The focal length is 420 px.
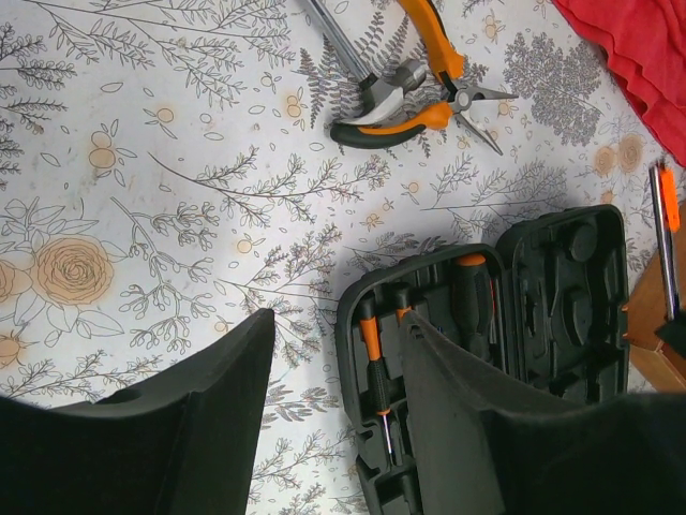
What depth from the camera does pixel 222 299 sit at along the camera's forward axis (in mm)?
269

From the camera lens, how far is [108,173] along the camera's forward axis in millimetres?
231

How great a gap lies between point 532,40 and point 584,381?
0.32m

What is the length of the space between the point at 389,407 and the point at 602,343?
25.0cm

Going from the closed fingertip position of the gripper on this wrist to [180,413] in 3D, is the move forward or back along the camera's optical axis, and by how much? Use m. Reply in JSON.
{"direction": "back", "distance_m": 0.085}

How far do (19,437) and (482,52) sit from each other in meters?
0.37

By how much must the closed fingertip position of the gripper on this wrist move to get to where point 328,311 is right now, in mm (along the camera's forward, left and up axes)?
(154, 8, -17)

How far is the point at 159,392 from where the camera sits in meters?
0.07

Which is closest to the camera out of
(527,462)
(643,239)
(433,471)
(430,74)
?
(527,462)

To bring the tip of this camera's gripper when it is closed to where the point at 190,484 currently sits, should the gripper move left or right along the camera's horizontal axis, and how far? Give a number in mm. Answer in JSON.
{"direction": "left", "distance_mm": 22}

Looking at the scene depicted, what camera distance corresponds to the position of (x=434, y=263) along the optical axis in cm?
29.9

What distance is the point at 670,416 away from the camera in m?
0.03

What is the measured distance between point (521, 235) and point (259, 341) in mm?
271

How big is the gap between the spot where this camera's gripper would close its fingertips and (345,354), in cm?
13.9

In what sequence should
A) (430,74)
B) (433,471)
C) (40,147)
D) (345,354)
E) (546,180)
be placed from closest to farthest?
(433,471) < (40,147) < (345,354) < (430,74) < (546,180)

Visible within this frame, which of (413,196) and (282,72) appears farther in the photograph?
(413,196)

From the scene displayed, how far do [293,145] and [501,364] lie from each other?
24.2 cm

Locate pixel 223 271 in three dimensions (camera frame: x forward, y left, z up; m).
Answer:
(0.267, 0.078, -0.006)

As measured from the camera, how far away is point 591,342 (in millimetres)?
423

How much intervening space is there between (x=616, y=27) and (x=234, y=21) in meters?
0.33

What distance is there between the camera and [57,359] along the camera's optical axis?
23.5cm

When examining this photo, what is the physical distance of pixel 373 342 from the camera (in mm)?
292

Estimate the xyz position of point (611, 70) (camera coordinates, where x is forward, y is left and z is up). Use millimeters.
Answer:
(388, -251, 182)

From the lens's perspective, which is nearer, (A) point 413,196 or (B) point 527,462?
(B) point 527,462

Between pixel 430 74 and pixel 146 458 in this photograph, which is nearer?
pixel 146 458

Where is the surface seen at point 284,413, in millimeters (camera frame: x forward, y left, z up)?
(302, 44, -109)

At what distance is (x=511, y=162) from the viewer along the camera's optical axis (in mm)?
355
